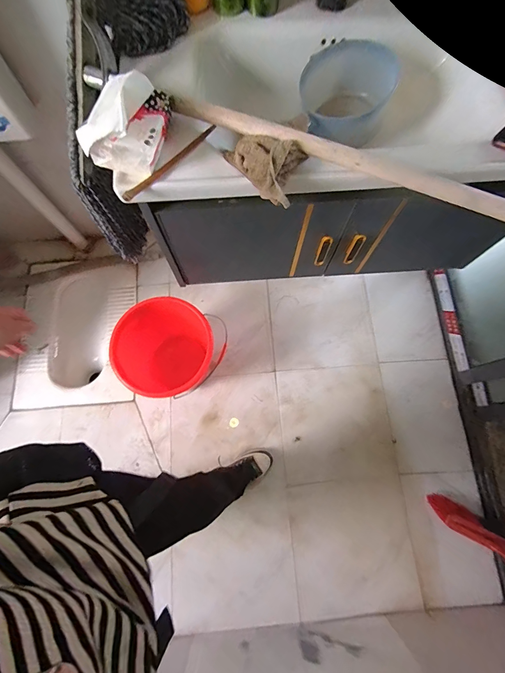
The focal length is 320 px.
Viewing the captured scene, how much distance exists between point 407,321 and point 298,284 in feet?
1.63

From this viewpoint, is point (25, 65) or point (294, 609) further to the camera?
point (294, 609)

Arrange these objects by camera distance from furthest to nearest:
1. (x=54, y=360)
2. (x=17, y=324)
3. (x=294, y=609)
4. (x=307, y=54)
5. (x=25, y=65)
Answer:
(x=54, y=360) → (x=294, y=609) → (x=25, y=65) → (x=307, y=54) → (x=17, y=324)

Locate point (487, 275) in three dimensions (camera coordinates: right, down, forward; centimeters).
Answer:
(78.2, -20.2, 106.7)

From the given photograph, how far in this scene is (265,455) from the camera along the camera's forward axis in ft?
3.65

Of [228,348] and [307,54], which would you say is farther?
[228,348]

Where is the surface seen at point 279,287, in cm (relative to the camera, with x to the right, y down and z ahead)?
(11.2, -20.1, 131.4)

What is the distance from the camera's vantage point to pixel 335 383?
1.23 meters

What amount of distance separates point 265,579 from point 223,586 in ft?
0.44

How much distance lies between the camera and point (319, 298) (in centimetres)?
130.3

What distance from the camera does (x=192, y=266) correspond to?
2.608 feet

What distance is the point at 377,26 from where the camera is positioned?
2.020 ft

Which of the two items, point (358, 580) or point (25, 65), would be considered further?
point (358, 580)

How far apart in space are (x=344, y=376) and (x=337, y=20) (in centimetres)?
99.8

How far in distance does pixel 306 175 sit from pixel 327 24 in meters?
0.37

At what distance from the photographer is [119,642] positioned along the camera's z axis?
26.6 centimetres

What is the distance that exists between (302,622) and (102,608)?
974 millimetres

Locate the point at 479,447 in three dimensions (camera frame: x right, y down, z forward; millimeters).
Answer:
(824, 405, 1167)

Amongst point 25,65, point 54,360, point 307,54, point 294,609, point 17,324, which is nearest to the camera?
point 17,324

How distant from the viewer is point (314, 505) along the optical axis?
1128 mm

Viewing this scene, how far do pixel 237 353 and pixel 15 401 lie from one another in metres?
0.86

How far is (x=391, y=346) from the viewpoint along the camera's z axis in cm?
129.7

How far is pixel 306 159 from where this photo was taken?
51.2 centimetres
